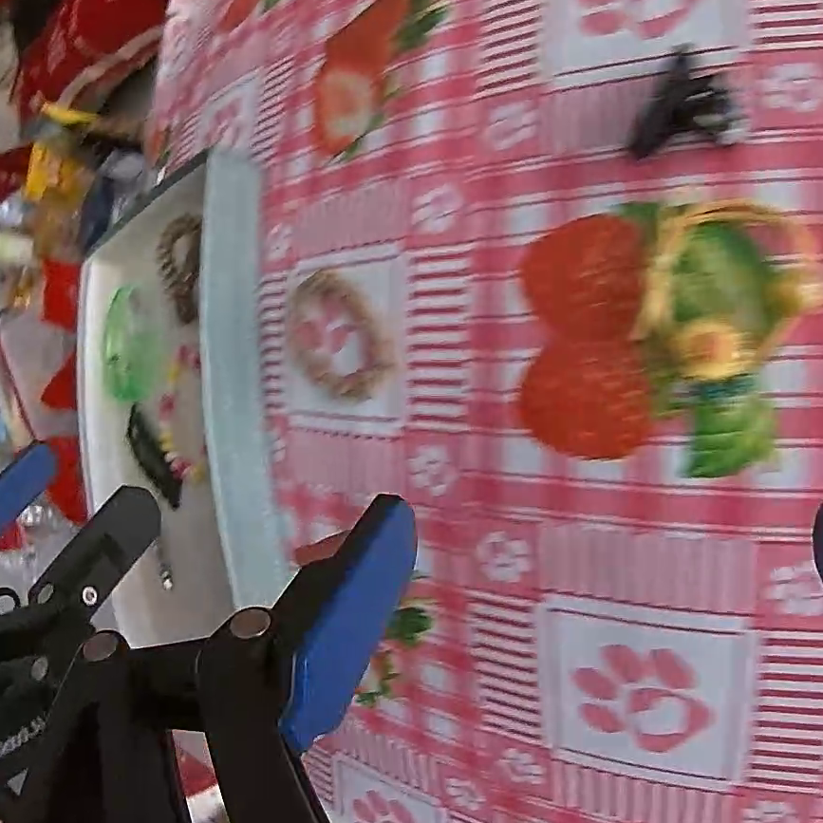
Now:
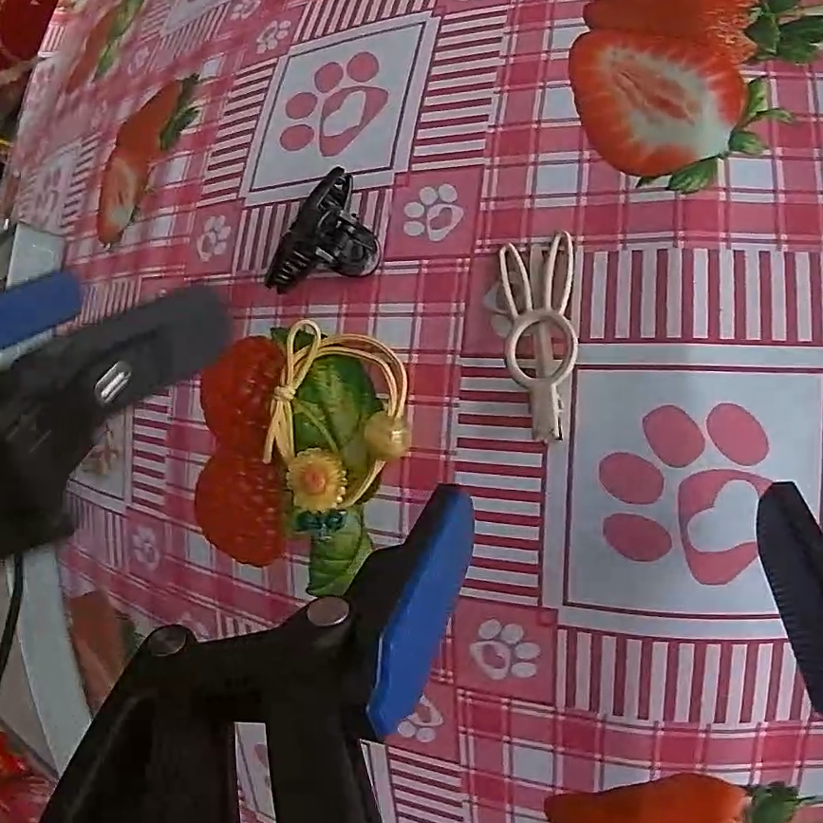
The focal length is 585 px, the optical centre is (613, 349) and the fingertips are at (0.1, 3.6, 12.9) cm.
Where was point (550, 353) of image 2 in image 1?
out of view
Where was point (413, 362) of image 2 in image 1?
[802, 222]
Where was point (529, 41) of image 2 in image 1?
out of view
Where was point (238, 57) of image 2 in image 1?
out of view
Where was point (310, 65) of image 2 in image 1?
out of view
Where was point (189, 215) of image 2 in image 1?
[466, 108]
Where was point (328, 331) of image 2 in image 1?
[703, 199]
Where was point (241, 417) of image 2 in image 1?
[584, 300]
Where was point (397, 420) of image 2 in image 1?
[808, 276]
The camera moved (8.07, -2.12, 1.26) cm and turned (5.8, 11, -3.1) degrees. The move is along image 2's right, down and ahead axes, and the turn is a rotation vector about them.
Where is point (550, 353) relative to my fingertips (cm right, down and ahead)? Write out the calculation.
In image 1: out of view, so can't triangulate
Depth by eye: about 14.8 cm
Right of the camera = (x - centre x) * depth / focal length = (550 - 613) * 14.8 / 585 = -1.6 cm
Down from the camera = (y - centre y) * depth / focal length = (353 - 349) * 14.8 / 585 = 0.1 cm
From the fingertips = (right, down, depth) - fingertips = (-1.6, 0.1, 14.8) - (0.1, 3.6, 12.9) = (-1.7, -3.5, 1.9) cm
Is that point where the fingertips would close? no
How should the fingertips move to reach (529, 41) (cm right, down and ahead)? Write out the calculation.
In image 1: out of view, so can't triangulate
Depth by eye: about 16.9 cm
Right of the camera: about -2.7 cm
Down from the camera: about -10.0 cm
From the fingertips = (right, down, depth) - fingertips = (-2.7, -10.0, 16.9) - (0.1, 3.6, 12.9) = (-2.8, -13.6, 4.0) cm
Is that point where the fingertips would close? no
